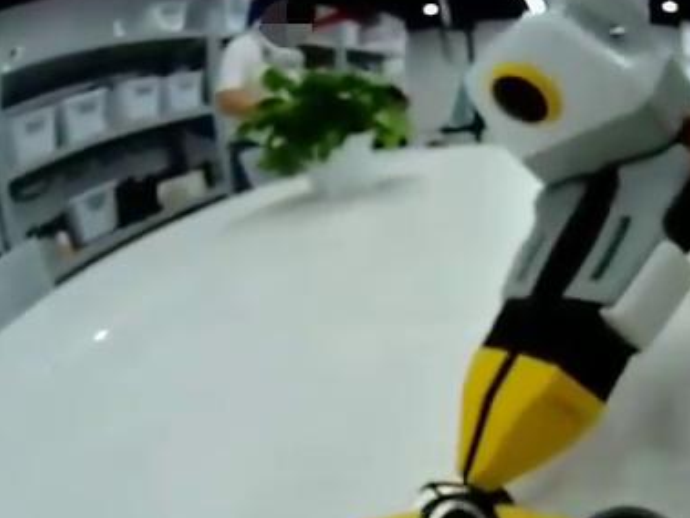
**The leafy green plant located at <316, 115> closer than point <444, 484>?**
no

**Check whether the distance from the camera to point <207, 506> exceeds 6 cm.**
yes

